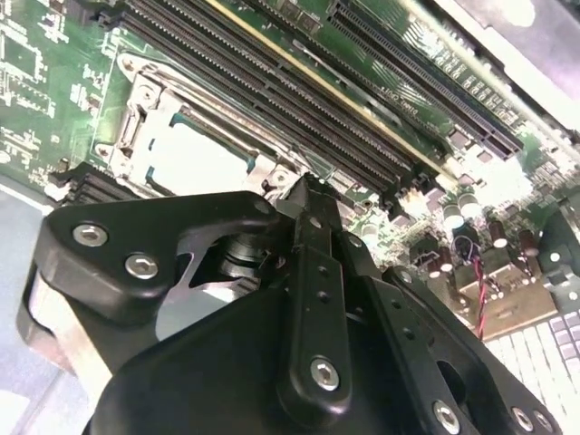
Depth check: which is nearer the camera, point (48, 121) or point (238, 82)? Reply in plain English. The closer one is point (238, 82).
Given point (292, 351) and point (84, 168), return the one farther from the camera. Reply in plain English. It would be point (84, 168).
I'd like the distance from the camera to point (324, 217). (in mm) Reply in plain English. The camera is 127 millimeters from point (324, 217).
